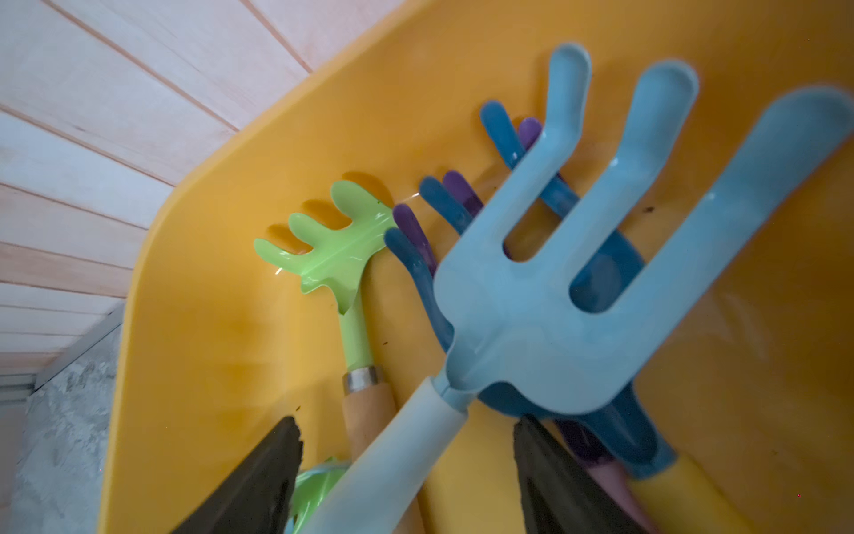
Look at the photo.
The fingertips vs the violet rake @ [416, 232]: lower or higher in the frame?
lower
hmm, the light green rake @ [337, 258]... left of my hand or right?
left
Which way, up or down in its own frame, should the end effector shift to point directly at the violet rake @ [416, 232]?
up
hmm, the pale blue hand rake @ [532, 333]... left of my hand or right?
right
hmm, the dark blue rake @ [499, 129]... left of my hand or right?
right
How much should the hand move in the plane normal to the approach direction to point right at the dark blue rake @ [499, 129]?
right 3 cm, up 8 cm
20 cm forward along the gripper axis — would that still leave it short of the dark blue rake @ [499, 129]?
no
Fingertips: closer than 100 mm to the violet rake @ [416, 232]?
yes
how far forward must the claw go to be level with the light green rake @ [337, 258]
8 cm
